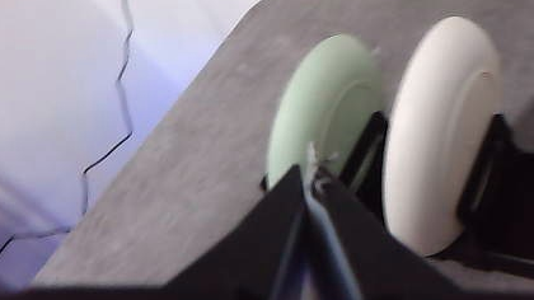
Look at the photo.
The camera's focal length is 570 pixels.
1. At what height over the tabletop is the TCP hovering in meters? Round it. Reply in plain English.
The tool tip's height over the tabletop is 0.35 m.
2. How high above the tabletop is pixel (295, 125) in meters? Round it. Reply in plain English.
Measured up from the tabletop, pixel (295, 125) is at 0.17 m.
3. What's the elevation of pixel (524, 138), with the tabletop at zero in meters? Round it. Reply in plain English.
Measured up from the tabletop, pixel (524, 138) is at 0.00 m.
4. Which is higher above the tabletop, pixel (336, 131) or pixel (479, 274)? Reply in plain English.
The one that's higher is pixel (336, 131).
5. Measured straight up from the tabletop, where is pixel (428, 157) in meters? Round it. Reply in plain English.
Relative to the tabletop, the height of pixel (428, 157) is 0.16 m.
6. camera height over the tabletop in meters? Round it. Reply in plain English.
The lens's height over the tabletop is 0.44 m.
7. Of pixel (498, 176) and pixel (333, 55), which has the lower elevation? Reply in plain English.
Of pixel (498, 176) and pixel (333, 55), pixel (498, 176) is lower.
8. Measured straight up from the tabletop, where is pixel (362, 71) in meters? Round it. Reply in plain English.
Relative to the tabletop, the height of pixel (362, 71) is 0.14 m.
